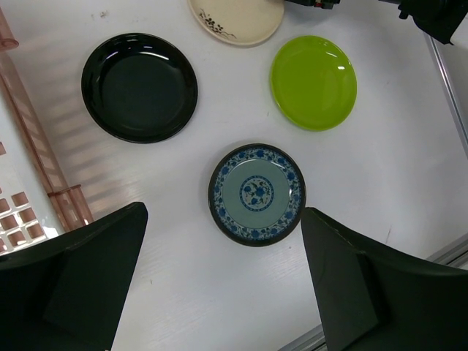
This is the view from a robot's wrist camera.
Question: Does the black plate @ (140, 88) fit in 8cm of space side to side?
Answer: no

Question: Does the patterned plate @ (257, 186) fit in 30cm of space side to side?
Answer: yes

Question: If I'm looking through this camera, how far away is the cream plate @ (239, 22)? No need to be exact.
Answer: 44cm

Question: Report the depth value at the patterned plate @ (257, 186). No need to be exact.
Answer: 43cm

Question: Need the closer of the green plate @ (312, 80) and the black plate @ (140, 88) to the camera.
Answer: the black plate

